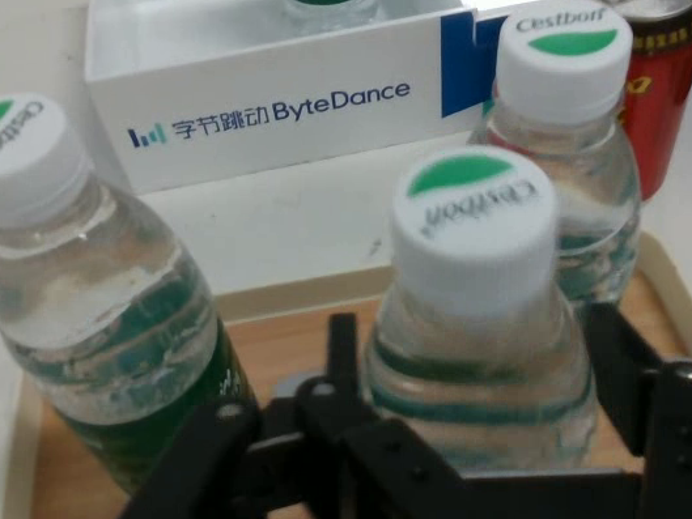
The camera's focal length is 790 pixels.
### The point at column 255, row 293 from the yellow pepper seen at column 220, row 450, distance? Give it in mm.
This image doesn't seem to have a yellow pepper in it.

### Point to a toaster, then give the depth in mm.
I'd need a view that shows the toaster, and this one doesn't.

### distance camera the point at column 182, row 42
Give it in mm.
Maybe 532 mm.

### Please verify whether the lens is less than 500 mm from the point at column 522, row 94. True or false?
True.

### Tell me the distance from the camera to the red can. Give it in mm.
Somewhere near 335 mm.

### Can you see a back bottle? True or false?
True.

